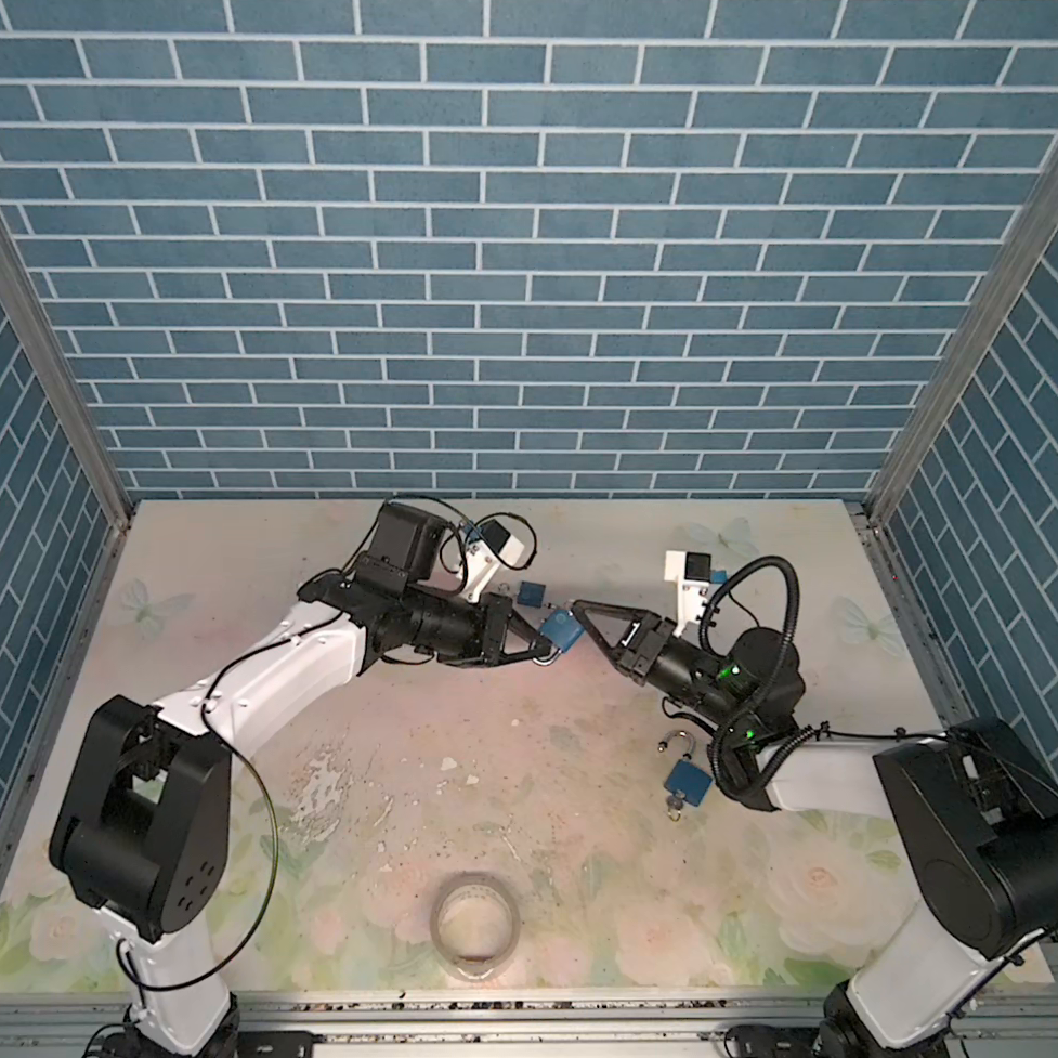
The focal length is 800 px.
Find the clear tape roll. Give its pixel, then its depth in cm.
(475, 917), 84.8 cm
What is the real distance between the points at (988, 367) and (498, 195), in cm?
67.1
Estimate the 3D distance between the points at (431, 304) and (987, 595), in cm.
80.4
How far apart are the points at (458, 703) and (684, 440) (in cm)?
51.5
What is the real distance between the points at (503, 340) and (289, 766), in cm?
60.5
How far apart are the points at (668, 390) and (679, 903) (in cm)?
66.1
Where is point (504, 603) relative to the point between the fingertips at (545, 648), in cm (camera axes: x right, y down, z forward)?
-4.6, -4.8, -6.6
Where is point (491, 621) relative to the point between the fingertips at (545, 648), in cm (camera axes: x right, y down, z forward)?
-5.9, -3.3, -8.1
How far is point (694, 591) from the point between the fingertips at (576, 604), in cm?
12.1
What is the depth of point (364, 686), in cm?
103.1
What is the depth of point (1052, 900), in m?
0.477
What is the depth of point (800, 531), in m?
1.226
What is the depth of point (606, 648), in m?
0.807
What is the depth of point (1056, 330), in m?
0.909
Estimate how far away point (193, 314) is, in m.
1.019
